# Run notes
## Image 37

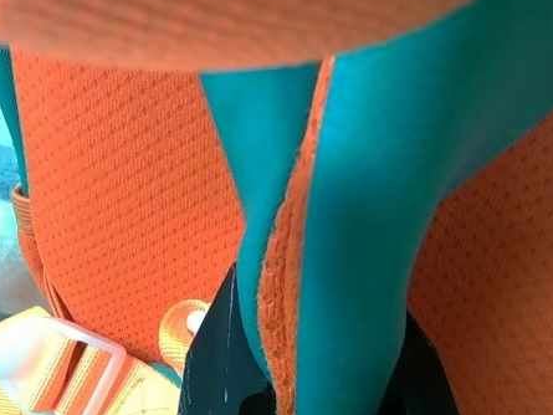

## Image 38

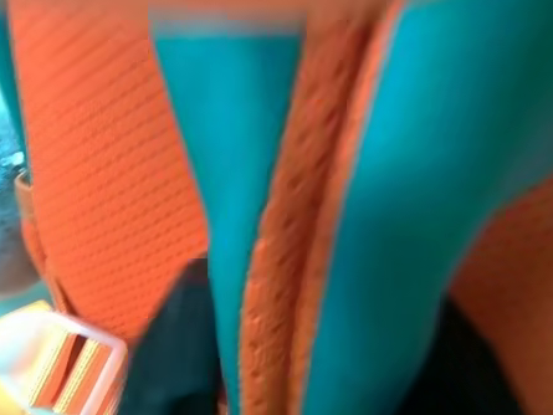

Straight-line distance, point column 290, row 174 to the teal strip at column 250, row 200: 0.007 meters.
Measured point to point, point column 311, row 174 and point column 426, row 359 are 0.042 meters apart.
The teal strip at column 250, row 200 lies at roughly 0.066 meters from the camera.
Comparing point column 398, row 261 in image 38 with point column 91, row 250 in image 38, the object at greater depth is point column 91, row 250 in image 38.
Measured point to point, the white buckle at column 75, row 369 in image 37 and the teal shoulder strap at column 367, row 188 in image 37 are 0.120 meters apart.
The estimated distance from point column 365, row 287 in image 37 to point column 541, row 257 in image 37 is 0.059 meters.
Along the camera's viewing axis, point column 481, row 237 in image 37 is 0.105 meters out.
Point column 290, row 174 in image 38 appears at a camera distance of 0.063 meters.
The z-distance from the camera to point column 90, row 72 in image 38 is 0.111 meters.
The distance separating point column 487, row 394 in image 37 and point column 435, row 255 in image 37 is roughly 0.037 meters.
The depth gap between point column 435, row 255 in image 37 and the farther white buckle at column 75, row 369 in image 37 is 0.036 meters.
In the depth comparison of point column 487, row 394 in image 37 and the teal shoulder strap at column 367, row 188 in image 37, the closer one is the teal shoulder strap at column 367, row 188 in image 37.
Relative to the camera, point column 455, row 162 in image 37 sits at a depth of 0.063 meters.
